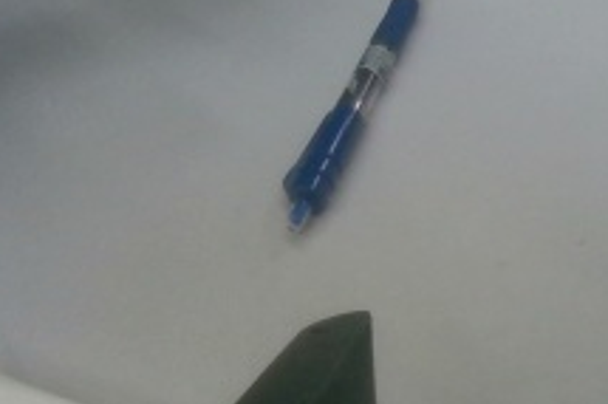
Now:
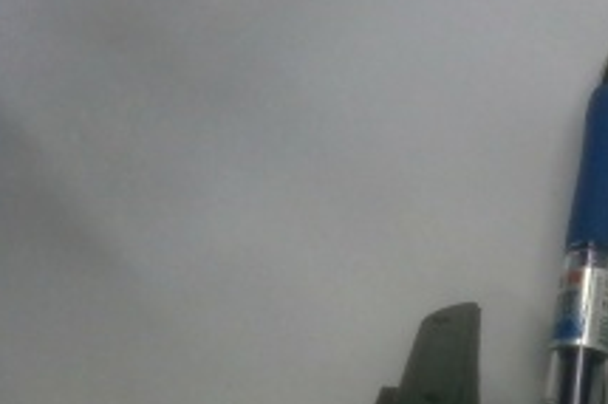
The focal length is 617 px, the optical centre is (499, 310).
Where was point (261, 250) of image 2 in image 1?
[218, 58]
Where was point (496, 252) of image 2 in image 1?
[339, 54]
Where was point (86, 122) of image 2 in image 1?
[129, 17]
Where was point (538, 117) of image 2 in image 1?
[372, 7]
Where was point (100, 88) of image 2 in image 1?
[138, 4]
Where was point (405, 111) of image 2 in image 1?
[304, 7]
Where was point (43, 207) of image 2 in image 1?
[100, 49]
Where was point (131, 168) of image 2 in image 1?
[152, 32]
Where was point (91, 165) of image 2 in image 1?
[130, 32]
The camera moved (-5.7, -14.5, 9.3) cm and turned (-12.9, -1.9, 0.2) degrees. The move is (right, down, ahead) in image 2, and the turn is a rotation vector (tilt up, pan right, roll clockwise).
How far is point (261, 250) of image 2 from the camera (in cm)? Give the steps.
Same point in image 1: (218, 58)
Lens distortion: small
Without the rotation = (218, 58) rotated by (12.9, 1.9, -0.2) degrees = (207, -117)
Shift in y = -117 − 250 = -367 px
Pixels from centre = -117 − 310 = -427 px
Depth = (focal length × move down − pixels from centre × move ahead) / shift = (617 × (-14.5) − (-427) × 9.3) / (-367) = (-8946.5 − (-3971.1)) / (-367) = -4975.4 / (-367) = 13.6 cm
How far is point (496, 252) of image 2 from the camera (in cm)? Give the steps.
Same point in image 1: (339, 54)
Lens distortion: small
Without the rotation = (339, 54) rotated by (12.9, 1.9, -0.2) degrees = (340, -125)
Shift in y = -125 − 252 = -377 px
Pixels from centre = -125 − 310 = -435 px
Depth = (focal length × move down − pixels from centre × move ahead) / shift = (617 × (-14.5) − (-435) × 9.3) / (-377) = (-8946.5 − (-4045.5)) / (-377) = -4901 / (-377) = 13.0 cm
